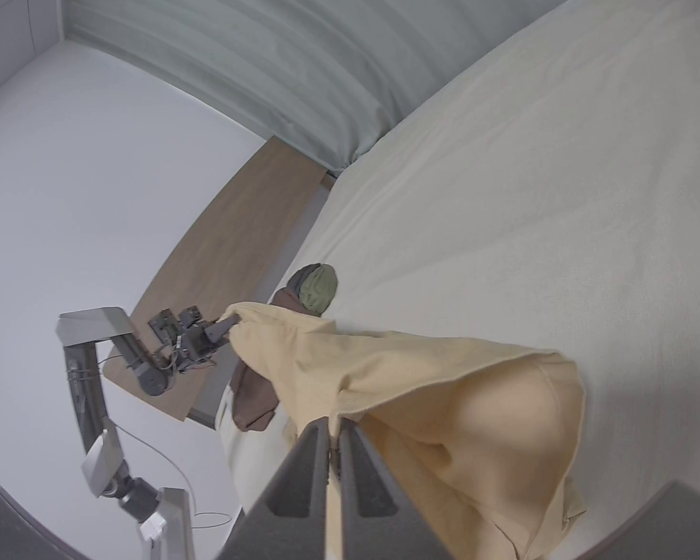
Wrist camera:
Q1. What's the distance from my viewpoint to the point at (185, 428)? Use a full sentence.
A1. The camera sees the point at (185, 428) at a depth of 76.0 cm.

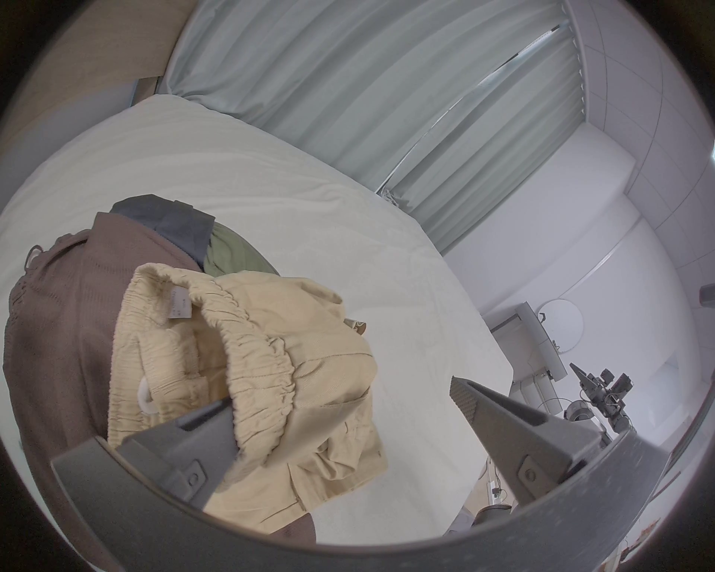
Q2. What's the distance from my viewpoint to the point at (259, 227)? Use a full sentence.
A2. The camera sees the point at (259, 227) at a depth of 33.3 cm.

